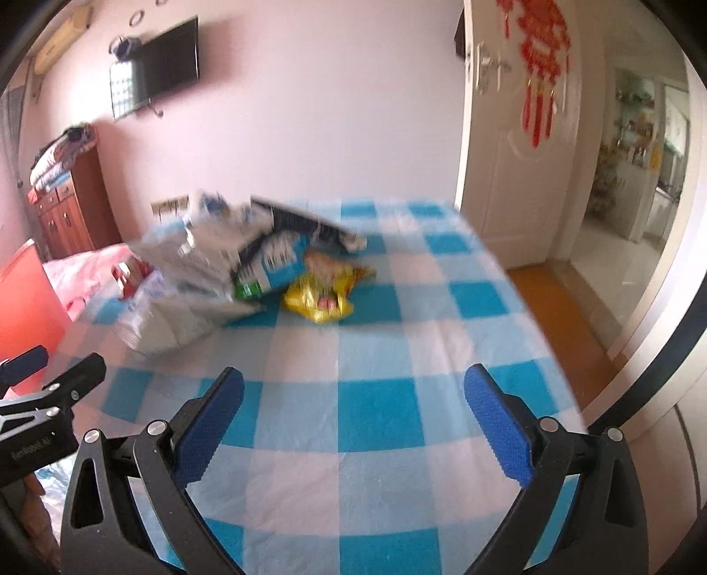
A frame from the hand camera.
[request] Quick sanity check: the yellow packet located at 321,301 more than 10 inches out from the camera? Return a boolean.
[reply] False
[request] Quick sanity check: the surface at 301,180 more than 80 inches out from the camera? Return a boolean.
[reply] False
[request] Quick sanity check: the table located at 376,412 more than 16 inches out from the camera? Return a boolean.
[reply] False
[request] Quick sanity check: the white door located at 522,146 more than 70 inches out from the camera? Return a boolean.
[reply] False
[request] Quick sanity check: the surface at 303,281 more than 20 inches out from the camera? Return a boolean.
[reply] False
